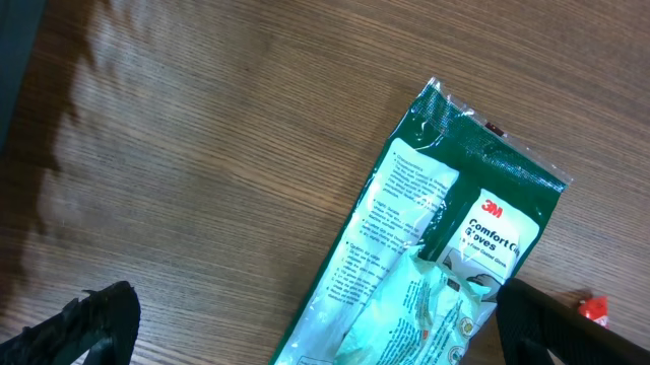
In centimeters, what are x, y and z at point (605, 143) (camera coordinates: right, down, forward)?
(22.2, -3.2, 25.9)

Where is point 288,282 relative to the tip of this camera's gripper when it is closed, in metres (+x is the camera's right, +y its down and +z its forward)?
(-0.025, 0.036, 0.135)

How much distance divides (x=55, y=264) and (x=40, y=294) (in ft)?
0.07

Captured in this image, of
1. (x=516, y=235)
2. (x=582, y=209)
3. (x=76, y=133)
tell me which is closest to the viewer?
(x=76, y=133)

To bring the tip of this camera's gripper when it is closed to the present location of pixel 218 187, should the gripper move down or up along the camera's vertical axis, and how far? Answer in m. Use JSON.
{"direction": "up", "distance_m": 0.031}

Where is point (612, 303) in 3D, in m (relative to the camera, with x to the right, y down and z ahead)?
(0.233, 0.098, 0.265)

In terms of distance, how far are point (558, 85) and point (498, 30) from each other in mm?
64

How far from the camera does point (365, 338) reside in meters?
0.21

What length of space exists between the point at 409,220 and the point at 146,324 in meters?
0.19

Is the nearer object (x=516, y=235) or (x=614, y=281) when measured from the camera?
(x=516, y=235)

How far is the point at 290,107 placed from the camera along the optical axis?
0.741 feet

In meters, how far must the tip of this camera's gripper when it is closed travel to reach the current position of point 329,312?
0.13

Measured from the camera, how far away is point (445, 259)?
232 millimetres

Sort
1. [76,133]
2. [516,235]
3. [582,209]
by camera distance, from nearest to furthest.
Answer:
[76,133] → [516,235] → [582,209]

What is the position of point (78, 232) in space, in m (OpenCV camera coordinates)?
(-0.160, 0.032, 0.212)

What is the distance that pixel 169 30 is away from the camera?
21.4cm

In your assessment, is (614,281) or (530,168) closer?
(530,168)

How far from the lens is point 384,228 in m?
0.22

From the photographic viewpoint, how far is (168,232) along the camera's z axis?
219mm

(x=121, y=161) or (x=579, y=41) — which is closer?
(x=121, y=161)

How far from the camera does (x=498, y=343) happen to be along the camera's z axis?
8.8 cm

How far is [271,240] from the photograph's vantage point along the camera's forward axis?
22.8 centimetres

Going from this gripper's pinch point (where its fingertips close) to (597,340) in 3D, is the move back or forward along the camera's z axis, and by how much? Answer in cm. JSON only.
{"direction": "back", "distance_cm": 3.3}

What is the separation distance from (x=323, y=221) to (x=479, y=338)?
150 millimetres

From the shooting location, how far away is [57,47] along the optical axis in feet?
0.68

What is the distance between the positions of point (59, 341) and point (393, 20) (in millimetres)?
245
